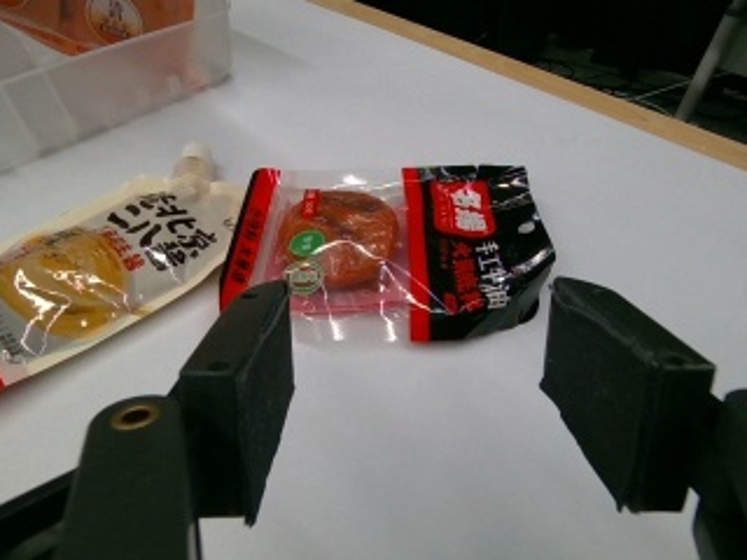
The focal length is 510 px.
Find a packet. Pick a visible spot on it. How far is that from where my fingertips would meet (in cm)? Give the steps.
Where the fingertips would meet: at (417, 309), depth ~ 11.2 cm
Packet: at (407, 250), depth ~ 24.0 cm
Ahead = object depth - fingertip depth = 24.0 - 11.2 = 12.8 cm
Right of the fingertips ~ 0.5 cm
Down from the fingertips ~ -2.0 cm
Total distance = sqrt(ahead**2 + right**2 + down**2) = sqrt(12.8**2 + 0.5**2 + (-2.0)**2) = 13.0 cm
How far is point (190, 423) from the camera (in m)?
0.069
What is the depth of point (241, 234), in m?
0.251
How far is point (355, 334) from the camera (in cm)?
22.9
